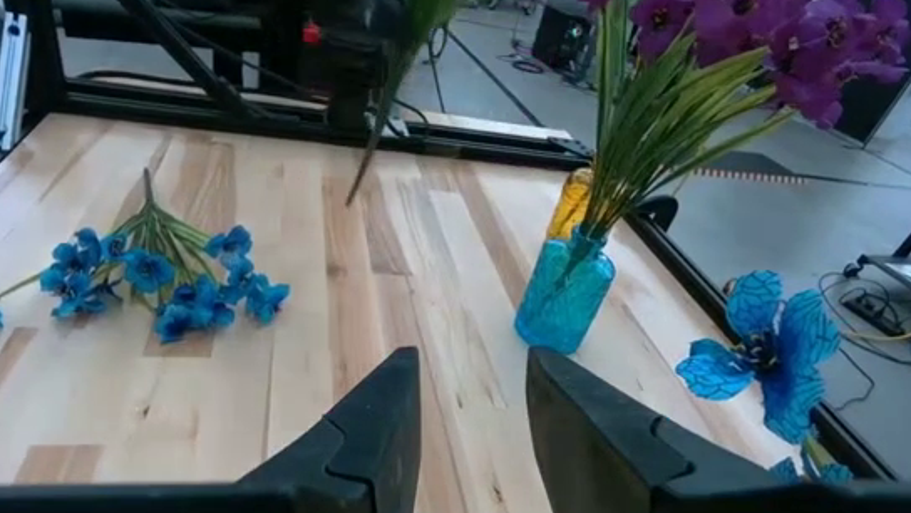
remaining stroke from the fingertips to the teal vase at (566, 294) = 33 cm
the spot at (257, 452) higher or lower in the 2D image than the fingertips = lower
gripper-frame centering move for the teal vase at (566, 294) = 11 cm to the right / 12 cm down
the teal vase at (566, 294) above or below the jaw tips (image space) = above
